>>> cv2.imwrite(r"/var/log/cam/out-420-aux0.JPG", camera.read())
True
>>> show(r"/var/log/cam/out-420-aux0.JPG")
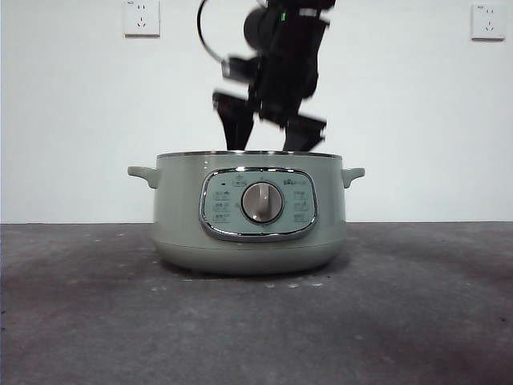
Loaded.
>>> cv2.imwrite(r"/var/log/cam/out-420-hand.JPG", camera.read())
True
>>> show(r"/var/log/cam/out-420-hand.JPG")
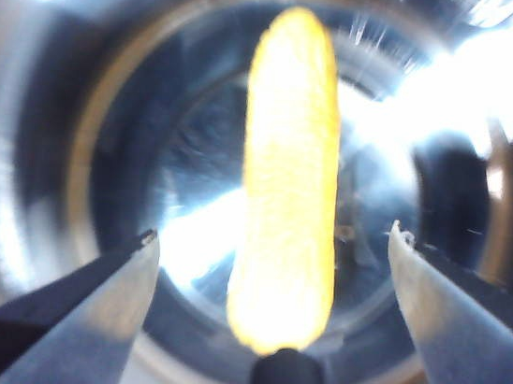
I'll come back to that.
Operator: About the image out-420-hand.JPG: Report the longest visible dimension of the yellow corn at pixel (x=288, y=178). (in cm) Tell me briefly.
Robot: That's around 13.8 centimeters.
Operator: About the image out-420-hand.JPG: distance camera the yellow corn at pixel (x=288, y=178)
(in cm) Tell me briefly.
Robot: It's 16.9 centimeters away.
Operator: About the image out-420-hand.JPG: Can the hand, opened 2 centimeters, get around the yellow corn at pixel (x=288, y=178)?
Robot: no
